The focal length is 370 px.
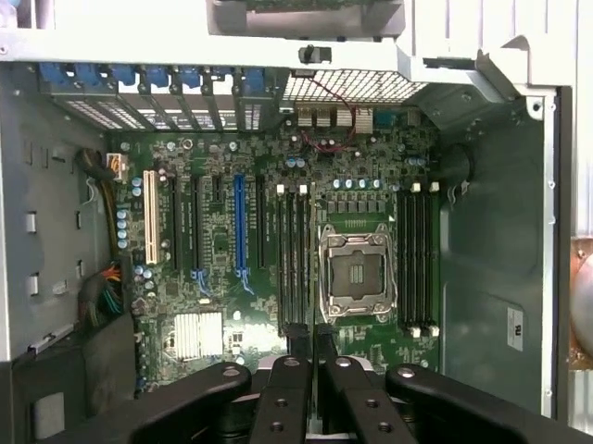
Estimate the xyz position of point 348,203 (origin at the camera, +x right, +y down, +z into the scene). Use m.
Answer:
(0.053, -0.022, 0.364)

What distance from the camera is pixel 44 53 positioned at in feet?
0.63

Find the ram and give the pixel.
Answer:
(314, 369)

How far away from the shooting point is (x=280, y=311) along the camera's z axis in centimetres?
36.3

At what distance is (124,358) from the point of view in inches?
11.84

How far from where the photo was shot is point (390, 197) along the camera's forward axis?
0.38 meters

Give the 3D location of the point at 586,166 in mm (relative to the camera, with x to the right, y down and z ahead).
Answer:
(341, -70, 422)

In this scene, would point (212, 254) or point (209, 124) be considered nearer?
point (209, 124)

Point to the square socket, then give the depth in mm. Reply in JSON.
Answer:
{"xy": [357, 273], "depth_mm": 371}

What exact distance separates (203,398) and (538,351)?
24.8cm

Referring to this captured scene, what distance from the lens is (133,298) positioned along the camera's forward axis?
0.35 metres

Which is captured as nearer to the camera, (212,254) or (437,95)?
(437,95)

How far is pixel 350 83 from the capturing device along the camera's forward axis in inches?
11.10

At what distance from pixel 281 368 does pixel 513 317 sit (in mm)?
241

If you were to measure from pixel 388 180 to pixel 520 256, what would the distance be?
148 millimetres

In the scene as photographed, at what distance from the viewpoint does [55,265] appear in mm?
248

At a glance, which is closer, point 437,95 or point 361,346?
point 437,95

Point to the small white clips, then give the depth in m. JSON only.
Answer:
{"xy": [415, 328], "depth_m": 0.368}

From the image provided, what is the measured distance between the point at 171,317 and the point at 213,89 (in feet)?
0.72

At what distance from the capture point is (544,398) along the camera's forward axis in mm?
240
